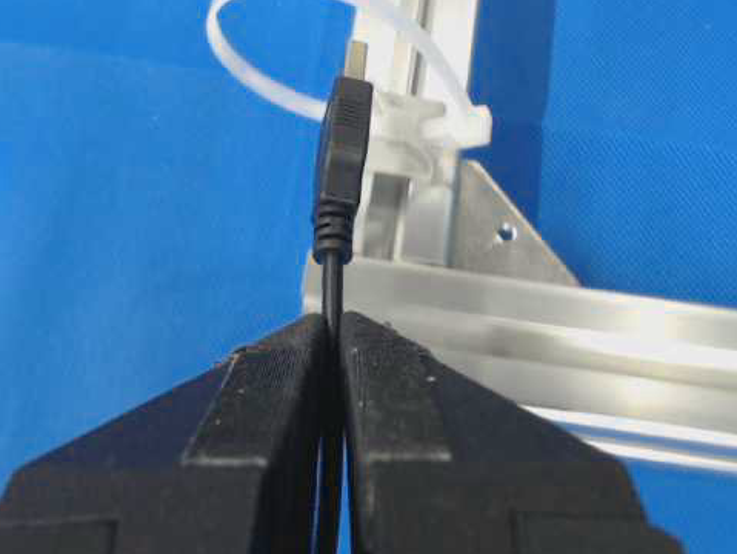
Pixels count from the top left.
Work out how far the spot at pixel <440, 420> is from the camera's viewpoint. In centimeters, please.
About 9.7 centimeters
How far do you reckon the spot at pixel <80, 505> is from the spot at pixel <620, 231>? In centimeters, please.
About 20.4 centimeters
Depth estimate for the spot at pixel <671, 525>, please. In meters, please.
About 0.226 meters
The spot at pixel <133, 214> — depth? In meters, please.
About 0.256 meters
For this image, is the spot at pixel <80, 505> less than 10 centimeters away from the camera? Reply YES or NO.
YES
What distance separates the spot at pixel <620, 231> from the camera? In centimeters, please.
About 25.7 centimeters
